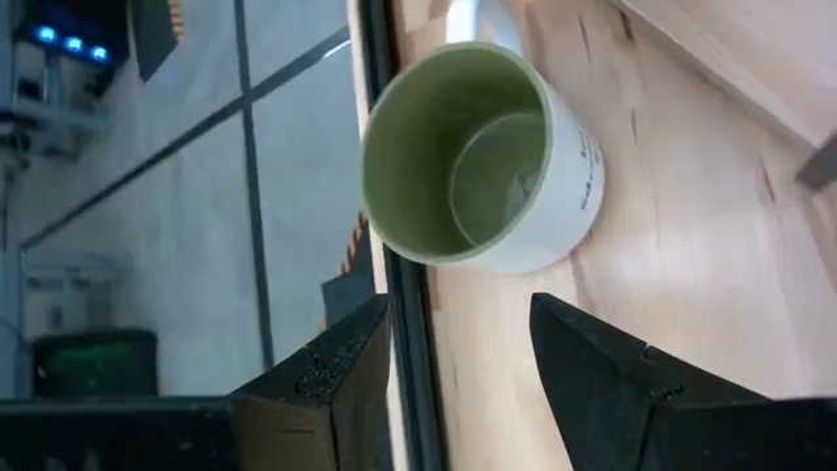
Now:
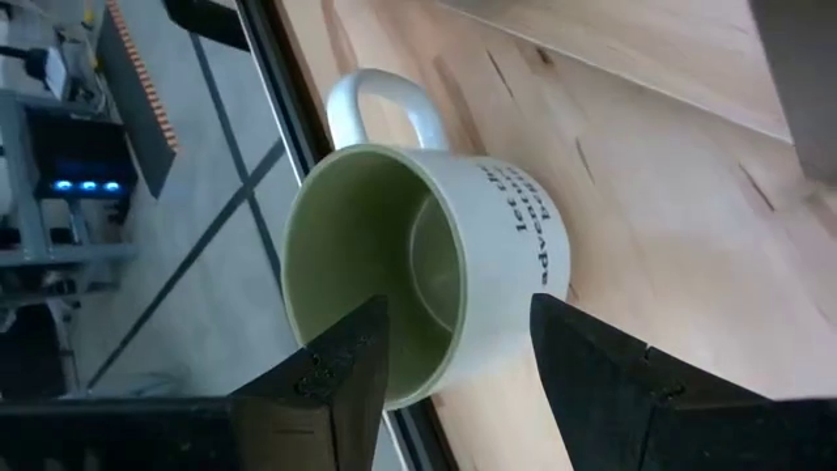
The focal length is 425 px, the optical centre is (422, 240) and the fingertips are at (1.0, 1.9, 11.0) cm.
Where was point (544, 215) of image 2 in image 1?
[596, 166]
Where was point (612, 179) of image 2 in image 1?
[654, 150]
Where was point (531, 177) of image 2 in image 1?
[590, 133]
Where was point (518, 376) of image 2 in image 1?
[517, 282]
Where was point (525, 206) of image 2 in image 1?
[589, 157]
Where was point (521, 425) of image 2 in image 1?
[508, 336]
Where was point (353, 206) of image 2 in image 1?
[435, 106]
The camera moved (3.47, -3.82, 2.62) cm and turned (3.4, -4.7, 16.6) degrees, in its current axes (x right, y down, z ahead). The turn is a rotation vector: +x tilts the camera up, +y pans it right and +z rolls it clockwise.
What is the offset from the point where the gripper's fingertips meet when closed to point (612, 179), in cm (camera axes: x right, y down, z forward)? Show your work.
Match in image 1: (654, 150)
Lens distortion: small
Corrected for the turn = (654, 150) rotated by (-3.4, 4.7, -16.6) degrees = (663, 103)
Shift in y = 103 − 179 = -76 px
Pixels from centre = 103 − 240 = -137 px
Depth = (focal length × move down − pixels from centre × move ahead) / shift = (425 × (-3.82) − (-137) × 2.62) / (-76) = (-1623.5 − (-358.94)) / (-76) = -1264.56 / (-76) = 16.6 cm
Right of the camera = (x − centre x) × depth / focal length = (612 − 422) × 16.6 / 425 = 7.4 cm
Down from the camera = (y − centre y) × depth / focal length = (179 − 240) × 16.6 / 425 = -2.4 cm
From the fingertips = (right, down, depth) − fingertips = (7.4, -2.4, 16.6) − (1.0, 1.9, 11.0) = (6.4, -4.3, 5.6) cm
If I closed now, would that point be between the fingertips? no
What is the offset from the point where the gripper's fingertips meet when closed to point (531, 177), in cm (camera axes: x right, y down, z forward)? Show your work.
Match in image 1: (590, 133)
Lens distortion: small
Corrected for the turn = (590, 133) rotated by (-3.4, 4.7, -16.6) degrees = (593, 107)
Shift in y = 107 − 177 = -70 px
Pixels from centre = 107 − 240 = -133 px
Depth = (focal length × move down − pixels from centre × move ahead) / shift = (425 × (-3.82) − (-133) × 2.62) / (-70) = (-1623.5 − (-348.46)) / (-70) = -1275.04 / (-70) = 18.2 cm
Right of the camera = (x − centre x) × depth / focal length = (531 − 422) × 18.2 / 425 = 4.7 cm
Down from the camera = (y − centre y) × depth / focal length = (177 − 240) × 18.2 / 425 = -2.7 cm
From the fingertips = (right, down, depth) − fingertips = (4.7, -2.7, 18.2) − (1.0, 1.9, 11.0) = (3.7, -4.6, 7.2) cm
If I closed now, would that point be between the fingertips? no
